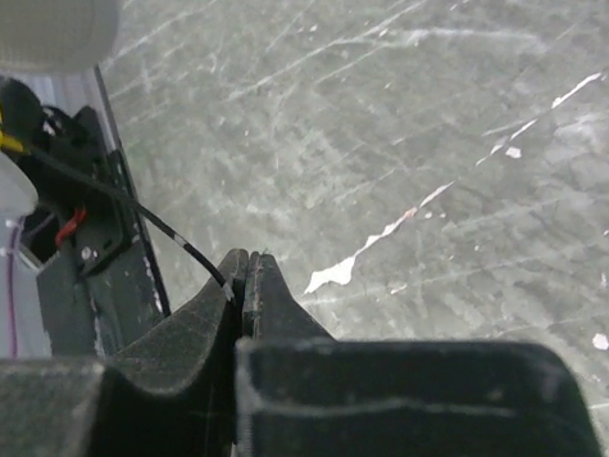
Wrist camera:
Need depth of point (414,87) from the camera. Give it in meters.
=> roughly 0.38 meters
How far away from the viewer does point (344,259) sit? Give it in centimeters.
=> roughly 36 centimeters
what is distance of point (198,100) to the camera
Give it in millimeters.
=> roughly 496 millimeters
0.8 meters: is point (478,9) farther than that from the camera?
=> no
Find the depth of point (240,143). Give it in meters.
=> roughly 0.45 meters
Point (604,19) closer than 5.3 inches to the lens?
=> no
